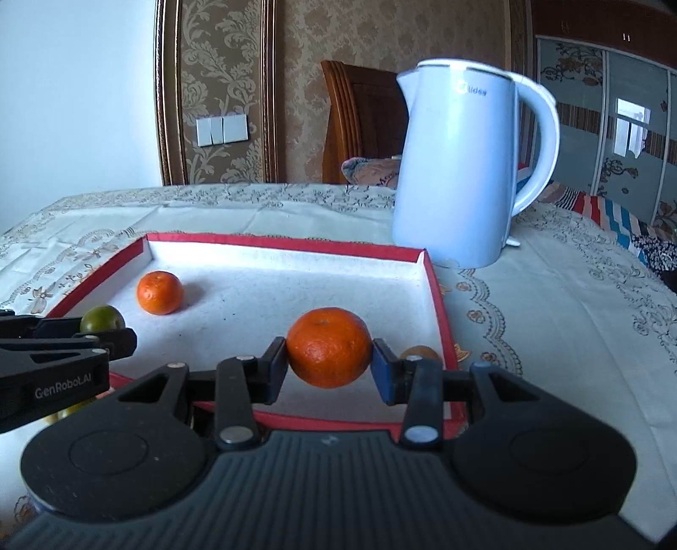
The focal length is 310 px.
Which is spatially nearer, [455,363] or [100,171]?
[455,363]

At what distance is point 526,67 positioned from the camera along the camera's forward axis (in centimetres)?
201.1

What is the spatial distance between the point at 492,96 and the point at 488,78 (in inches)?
0.78

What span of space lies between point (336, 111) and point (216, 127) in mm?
460

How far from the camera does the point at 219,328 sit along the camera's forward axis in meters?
0.244

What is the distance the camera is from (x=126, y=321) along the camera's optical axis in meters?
0.243

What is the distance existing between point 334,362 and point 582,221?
2.268 feet

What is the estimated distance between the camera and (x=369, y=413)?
0.178 meters

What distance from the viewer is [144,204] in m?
0.534

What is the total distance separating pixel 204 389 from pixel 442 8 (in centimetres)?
208.2

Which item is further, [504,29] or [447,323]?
[504,29]

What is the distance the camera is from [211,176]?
96.7 centimetres

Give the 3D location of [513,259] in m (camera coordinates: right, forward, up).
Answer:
(0.239, 0.355, 0.010)

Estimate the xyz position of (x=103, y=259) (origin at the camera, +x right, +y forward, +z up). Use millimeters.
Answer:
(-301, 346, 10)

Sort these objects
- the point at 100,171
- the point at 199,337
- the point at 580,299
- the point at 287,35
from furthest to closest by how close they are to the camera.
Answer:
1. the point at 287,35
2. the point at 100,171
3. the point at 580,299
4. the point at 199,337

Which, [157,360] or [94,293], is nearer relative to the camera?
[157,360]

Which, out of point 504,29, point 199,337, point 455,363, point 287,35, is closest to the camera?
point 455,363

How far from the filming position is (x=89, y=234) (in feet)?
1.384

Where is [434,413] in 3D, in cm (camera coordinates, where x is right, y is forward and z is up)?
(2.4, 6.4, -3.3)

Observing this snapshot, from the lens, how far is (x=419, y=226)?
0.353 metres

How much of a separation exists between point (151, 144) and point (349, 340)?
985 mm

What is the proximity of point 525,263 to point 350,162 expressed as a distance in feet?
2.915

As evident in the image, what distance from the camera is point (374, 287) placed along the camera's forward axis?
29.3 cm
